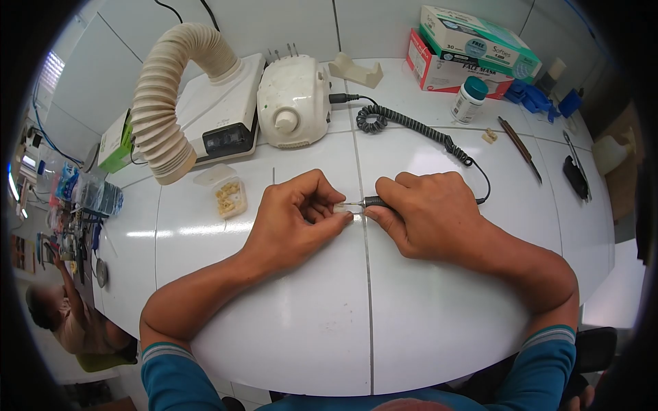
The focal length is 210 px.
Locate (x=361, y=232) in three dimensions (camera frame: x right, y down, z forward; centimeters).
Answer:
(4.1, 2.6, 27.1)

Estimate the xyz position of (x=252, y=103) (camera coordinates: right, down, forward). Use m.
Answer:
(-0.119, -0.168, 0.277)

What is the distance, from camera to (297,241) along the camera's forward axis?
21.6cm

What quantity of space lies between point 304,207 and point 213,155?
0.558ft

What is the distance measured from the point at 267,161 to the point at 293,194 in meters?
0.135

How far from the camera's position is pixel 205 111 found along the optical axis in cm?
27.1

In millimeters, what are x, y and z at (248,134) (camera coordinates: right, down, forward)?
(-118, -114, 275)

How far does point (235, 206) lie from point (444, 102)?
39.7 centimetres

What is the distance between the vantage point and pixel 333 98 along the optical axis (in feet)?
0.954

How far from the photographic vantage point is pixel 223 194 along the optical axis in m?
0.299

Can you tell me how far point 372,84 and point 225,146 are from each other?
266 millimetres

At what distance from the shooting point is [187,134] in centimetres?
26.7

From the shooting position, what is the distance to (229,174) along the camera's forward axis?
287mm

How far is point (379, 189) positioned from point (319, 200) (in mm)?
76

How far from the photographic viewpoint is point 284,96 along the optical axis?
246 millimetres

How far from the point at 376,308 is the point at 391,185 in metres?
0.155

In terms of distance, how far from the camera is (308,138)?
0.287m

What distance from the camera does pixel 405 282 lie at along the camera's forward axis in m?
0.250
